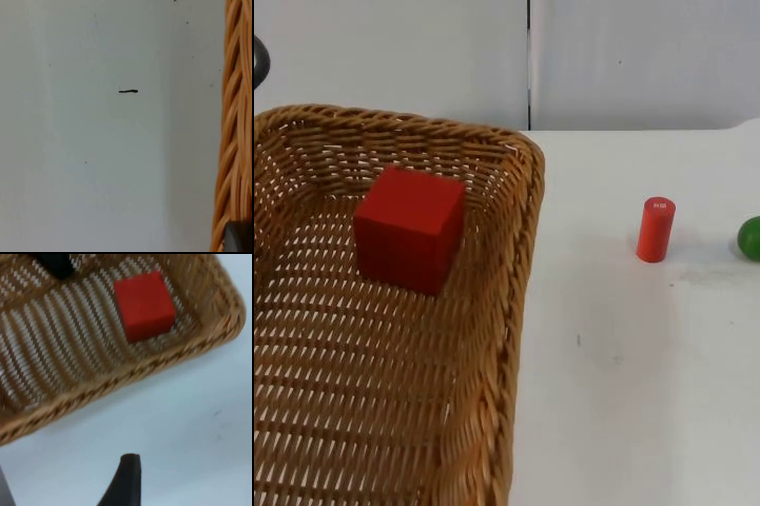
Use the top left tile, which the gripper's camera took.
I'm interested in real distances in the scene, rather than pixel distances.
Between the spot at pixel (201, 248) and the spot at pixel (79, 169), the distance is 12 centimetres.
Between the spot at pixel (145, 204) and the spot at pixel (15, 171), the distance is 10 centimetres.
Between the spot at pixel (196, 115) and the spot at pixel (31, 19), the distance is 13 centimetres.
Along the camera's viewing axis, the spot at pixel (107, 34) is 27 centimetres out.
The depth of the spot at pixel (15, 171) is 25 centimetres.
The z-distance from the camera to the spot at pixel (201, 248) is 31 centimetres.
